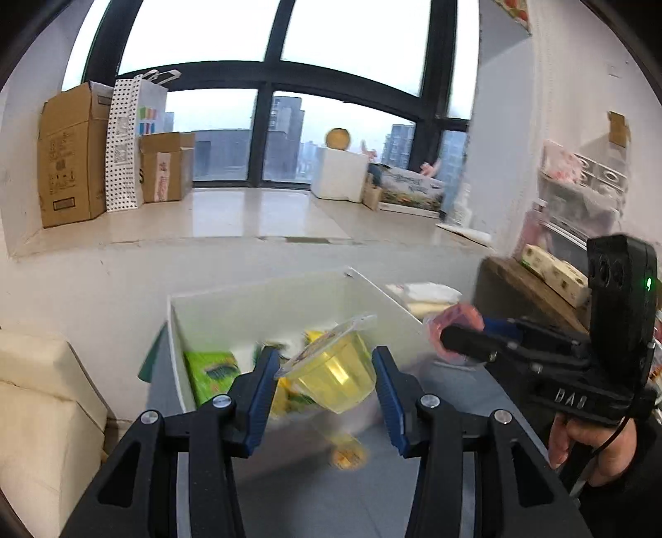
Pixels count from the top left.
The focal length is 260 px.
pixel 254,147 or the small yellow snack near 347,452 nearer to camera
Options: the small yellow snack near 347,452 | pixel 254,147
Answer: the small yellow snack near 347,452
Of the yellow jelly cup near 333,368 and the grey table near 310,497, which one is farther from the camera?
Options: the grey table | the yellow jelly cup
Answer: the grey table
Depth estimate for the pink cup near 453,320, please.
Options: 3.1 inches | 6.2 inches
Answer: 6.2 inches
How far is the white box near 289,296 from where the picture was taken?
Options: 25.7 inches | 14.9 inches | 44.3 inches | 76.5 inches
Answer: 14.9 inches
